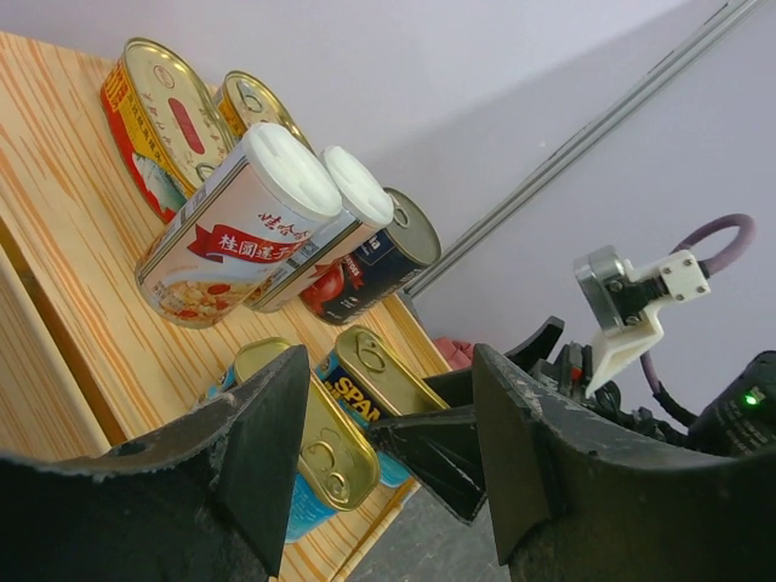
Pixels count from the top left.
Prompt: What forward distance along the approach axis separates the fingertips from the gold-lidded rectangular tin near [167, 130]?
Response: 21.6 cm

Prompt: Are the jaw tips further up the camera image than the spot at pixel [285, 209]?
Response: No

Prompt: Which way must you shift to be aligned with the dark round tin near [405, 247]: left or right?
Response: Right

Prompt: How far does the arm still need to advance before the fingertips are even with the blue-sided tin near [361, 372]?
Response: 6.8 cm

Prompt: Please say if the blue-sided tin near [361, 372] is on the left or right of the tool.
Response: Left

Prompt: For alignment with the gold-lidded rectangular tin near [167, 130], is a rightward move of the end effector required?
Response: No

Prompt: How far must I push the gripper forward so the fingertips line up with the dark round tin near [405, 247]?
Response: 17.4 cm

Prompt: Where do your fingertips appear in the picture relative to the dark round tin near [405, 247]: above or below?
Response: Below

